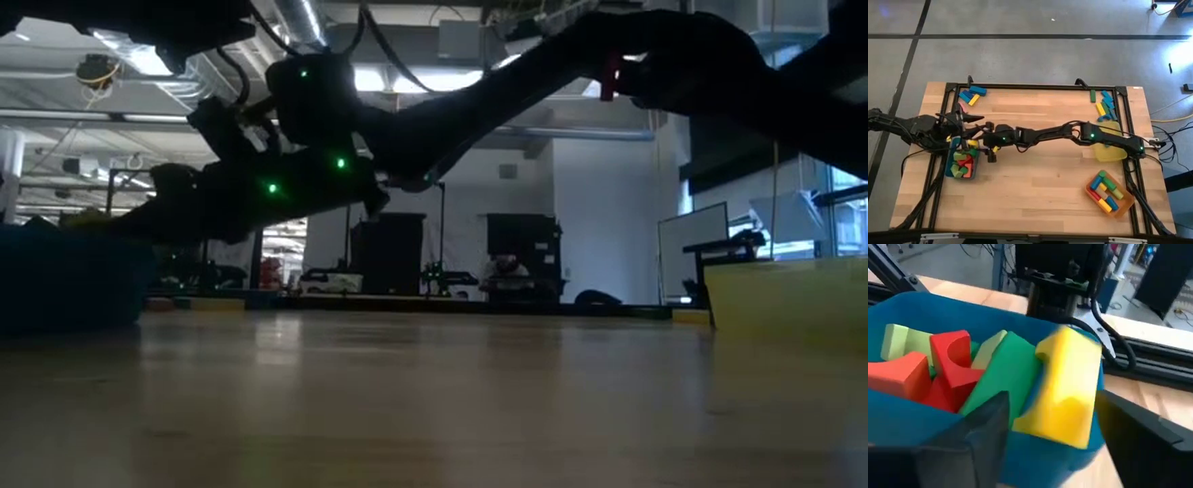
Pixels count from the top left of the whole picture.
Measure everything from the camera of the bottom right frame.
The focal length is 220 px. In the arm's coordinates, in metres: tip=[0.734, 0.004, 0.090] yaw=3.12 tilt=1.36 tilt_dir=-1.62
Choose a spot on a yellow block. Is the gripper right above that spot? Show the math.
Yellow block: at (1065, 386)
Going straight down, the gripper lands at: (1050, 401)
Gap right in the image ≈ 0.004 m
Gap up in the image ≈ -0.003 m
Image right, in the arm's axes = (cos(yaw), sin(yaw)) = (cos(3.12), sin(3.12)) = (-1.000, 0.022)
Image up, in the arm's axes = (-sin(yaw), cos(yaw)) = (-0.022, -1.000)
Move = gap right · image right + gap up · image up = 0.004 · (-1.000, 0.022) + (-0.003) · (-0.022, -1.000) = (-0.004, 0.003) m
Goal = tip + move = (0.734, 0.004) + (-0.004, 0.003) = (0.730, 0.007) m
Length of the move = √((-0.004)² + 0.003²) = 0.005 m
Lined up (within 0.02 m)? 0.005 < 0.02, so yes
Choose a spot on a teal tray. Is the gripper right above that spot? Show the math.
Teal tray: at (875, 416)
Going straight down, the gripper lands at: (1050, 401)
Gap right in the image ≈ -0.093 m
Gap up in the image ≈ 0.004 m
Image right, in the arm's axes = (cos(yaw), sin(yaw)) = (cos(3.12), sin(3.12)) = (-1.000, 0.022)
Image up, in the arm's axes = (-sin(yaw), cos(yaw)) = (-0.022, -1.000)
Move = gap right · image right + gap up · image up = -0.093 · (-1.000, 0.022) + 0.004 · (-0.022, -1.000) = (0.093, -0.006) m
Goal = tip + move = (0.734, 0.004) + (0.093, -0.006) = (0.827, -0.002) m
Length of the move = √(0.093² + (-0.006)²) = 0.093 m
Lined up (within 0.02 m)? 0.093 ≥ 0.02, so no
